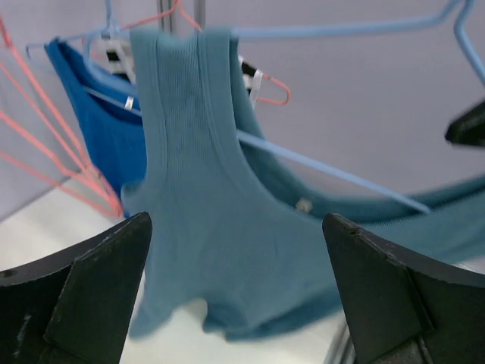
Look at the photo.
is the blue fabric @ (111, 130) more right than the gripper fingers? no
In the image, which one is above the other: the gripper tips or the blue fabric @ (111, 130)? the blue fabric @ (111, 130)
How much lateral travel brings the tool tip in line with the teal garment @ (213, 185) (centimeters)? 2.3 centimetres to the left
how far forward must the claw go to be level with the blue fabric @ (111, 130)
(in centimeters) about 31.9 centimetres
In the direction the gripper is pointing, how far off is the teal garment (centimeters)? about 7.0 centimetres
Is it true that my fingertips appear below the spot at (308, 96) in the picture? yes
